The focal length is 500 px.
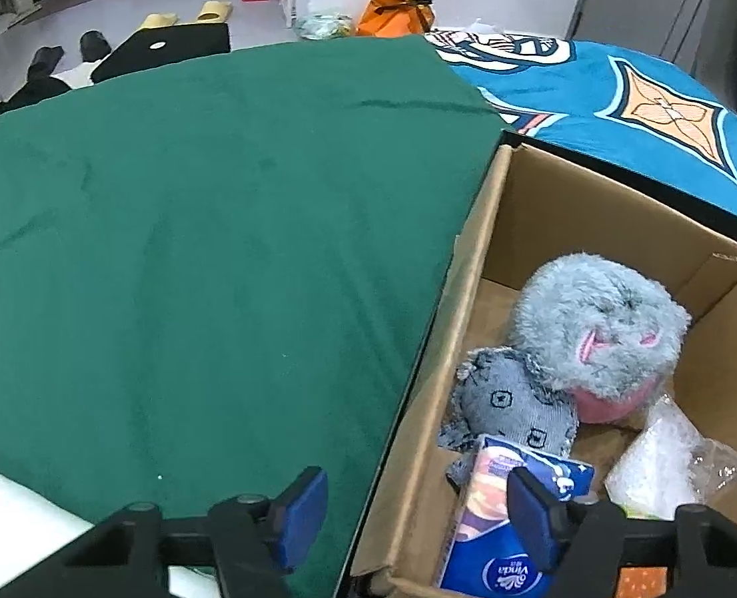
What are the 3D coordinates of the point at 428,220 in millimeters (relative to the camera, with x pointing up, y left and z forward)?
(56, -41, 344)

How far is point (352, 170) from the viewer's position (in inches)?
14.82

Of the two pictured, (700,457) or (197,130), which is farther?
(197,130)

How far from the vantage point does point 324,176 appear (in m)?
0.371

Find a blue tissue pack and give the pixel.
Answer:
[505, 534]

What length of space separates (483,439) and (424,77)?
40.2 centimetres

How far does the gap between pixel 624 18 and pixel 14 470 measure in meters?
1.704

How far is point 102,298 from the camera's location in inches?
11.70

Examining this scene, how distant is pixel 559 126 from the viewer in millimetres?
437

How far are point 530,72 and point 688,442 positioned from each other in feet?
1.468

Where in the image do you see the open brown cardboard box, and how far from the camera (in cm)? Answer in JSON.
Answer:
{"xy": [617, 247], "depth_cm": 23.4}

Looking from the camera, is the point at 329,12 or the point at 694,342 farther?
the point at 329,12

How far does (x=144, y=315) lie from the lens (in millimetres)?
289

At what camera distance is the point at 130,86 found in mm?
464

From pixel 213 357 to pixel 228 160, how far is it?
7.32 inches

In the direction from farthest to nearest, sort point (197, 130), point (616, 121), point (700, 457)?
point (616, 121)
point (197, 130)
point (700, 457)

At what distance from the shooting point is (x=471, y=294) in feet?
0.543

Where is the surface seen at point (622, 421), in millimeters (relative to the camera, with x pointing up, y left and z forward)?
(-63, -133, 231)

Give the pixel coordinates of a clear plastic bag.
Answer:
(678,458)

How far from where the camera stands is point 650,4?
3.562 feet

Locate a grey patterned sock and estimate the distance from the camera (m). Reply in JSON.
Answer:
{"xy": [507, 404], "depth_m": 0.203}
